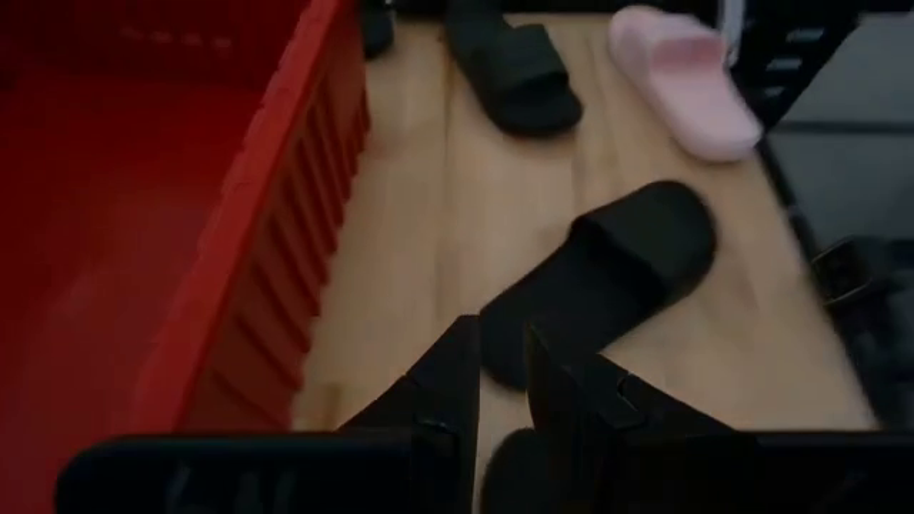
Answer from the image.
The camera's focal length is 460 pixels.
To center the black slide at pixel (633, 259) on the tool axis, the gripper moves 0.119 m to the right and 0.062 m down.
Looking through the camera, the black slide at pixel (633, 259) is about 0.348 m away.
